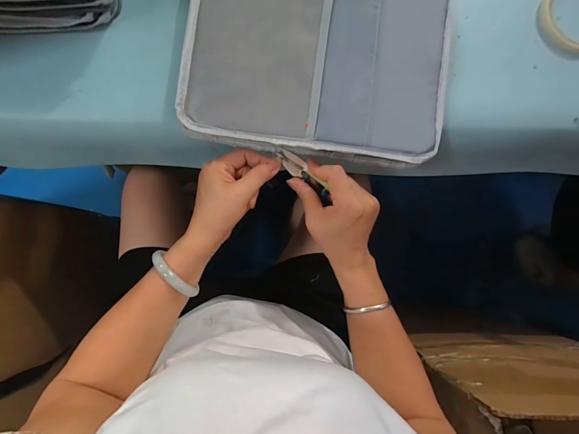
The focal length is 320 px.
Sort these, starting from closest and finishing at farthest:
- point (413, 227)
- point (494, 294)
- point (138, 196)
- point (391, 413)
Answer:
1. point (391, 413)
2. point (138, 196)
3. point (494, 294)
4. point (413, 227)

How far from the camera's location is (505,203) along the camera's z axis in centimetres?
96.0

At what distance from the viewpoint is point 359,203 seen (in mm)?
350

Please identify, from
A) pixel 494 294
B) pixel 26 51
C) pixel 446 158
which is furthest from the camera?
pixel 494 294

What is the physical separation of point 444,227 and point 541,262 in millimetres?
268

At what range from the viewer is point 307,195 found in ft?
1.219

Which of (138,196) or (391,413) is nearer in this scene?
(391,413)

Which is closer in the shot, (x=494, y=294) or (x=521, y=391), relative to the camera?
(x=521, y=391)

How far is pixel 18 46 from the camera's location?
13.33 inches

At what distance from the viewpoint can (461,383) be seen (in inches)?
19.06

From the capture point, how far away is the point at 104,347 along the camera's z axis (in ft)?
1.026

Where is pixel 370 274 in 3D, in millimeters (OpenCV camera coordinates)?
(94, 67, 391)

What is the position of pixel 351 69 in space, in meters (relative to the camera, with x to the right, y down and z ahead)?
(0.066, -0.161, 0.355)

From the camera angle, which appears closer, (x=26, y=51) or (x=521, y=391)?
(x=26, y=51)

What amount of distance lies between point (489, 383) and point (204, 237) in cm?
45.7

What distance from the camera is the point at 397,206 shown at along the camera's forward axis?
126.1cm

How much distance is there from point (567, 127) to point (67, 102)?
587 millimetres

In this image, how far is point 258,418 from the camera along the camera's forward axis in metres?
0.226

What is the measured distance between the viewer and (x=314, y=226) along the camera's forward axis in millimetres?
374

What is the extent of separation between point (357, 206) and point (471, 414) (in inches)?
13.32

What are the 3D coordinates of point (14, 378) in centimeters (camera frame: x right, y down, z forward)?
(-44.3, 26.0, 48.7)

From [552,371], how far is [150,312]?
60.3 cm

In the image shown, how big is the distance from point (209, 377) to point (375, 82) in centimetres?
33.1
